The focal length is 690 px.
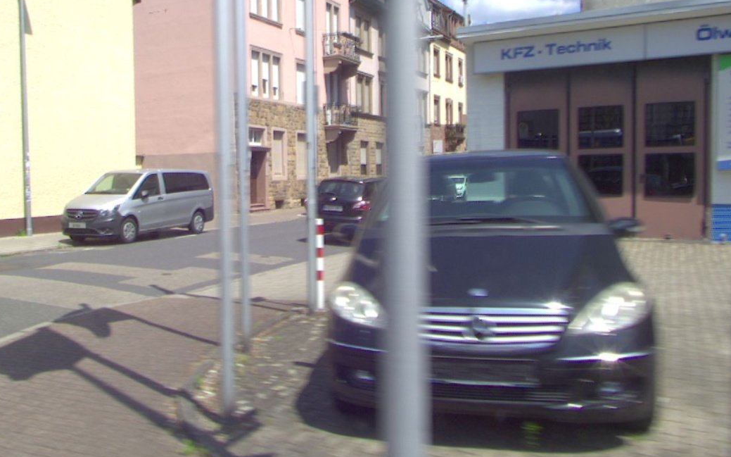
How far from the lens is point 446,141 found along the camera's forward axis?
2377mm

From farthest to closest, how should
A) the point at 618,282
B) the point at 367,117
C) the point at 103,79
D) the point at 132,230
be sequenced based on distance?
the point at 367,117
the point at 103,79
the point at 132,230
the point at 618,282

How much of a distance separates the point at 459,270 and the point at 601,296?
0.68 metres

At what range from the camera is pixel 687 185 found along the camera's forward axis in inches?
531

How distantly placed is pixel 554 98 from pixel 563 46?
96cm

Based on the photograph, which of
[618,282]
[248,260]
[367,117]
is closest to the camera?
[618,282]

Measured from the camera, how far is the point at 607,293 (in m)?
3.80

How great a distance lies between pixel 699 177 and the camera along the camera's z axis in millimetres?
13398

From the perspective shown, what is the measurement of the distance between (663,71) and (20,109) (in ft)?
50.5

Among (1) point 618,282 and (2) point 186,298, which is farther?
(2) point 186,298

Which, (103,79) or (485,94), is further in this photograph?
(103,79)

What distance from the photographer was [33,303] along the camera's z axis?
28.4 feet

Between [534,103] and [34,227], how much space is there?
44.3 feet

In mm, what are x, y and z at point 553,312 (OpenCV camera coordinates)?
(904, 396, 3670)

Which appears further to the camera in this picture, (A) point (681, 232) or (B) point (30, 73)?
(B) point (30, 73)

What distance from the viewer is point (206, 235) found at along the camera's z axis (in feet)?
63.4

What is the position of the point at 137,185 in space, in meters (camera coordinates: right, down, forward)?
(-5.97, -1.06, 17.35)

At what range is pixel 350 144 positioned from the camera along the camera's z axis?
3873cm

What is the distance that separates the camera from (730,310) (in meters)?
7.65

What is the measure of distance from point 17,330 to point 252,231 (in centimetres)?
355

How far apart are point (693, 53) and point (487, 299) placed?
11019 mm

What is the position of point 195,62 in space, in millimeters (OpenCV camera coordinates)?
(-7455, -7014, 29282)

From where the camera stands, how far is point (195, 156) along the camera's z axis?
29648 millimetres
